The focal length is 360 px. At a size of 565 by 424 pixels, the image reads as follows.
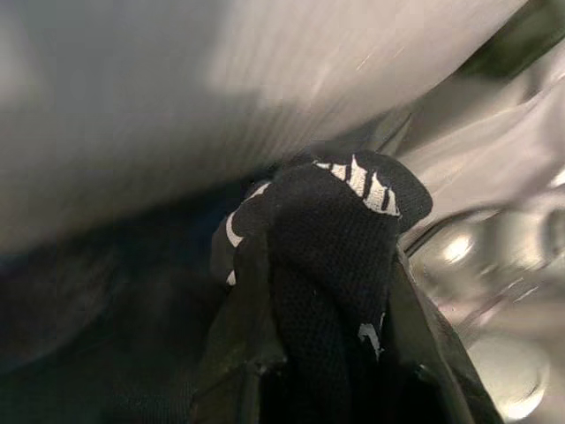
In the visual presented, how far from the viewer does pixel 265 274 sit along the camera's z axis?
69mm

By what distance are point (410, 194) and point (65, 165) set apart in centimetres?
12.1

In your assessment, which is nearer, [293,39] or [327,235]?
[327,235]

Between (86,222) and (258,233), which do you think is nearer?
(258,233)

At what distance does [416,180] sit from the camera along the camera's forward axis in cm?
8.8

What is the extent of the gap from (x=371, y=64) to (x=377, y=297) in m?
0.154

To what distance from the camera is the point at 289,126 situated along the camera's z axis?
20.4 cm

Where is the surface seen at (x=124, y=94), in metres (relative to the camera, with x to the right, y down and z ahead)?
(-0.052, -0.037, 0.114)

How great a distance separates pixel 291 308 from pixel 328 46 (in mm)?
125

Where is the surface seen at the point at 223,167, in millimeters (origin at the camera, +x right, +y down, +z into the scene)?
(-36, -25, 208)

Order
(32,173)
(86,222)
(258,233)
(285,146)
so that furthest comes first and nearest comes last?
(285,146)
(86,222)
(32,173)
(258,233)

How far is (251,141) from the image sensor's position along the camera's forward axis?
0.643 ft

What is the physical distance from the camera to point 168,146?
0.508ft

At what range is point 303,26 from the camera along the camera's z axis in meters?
0.130

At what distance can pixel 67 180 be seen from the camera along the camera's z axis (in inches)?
5.57

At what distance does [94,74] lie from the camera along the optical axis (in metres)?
0.102

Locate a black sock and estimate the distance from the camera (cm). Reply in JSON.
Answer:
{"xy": [332, 256], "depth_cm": 6.6}

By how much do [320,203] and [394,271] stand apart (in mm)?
20
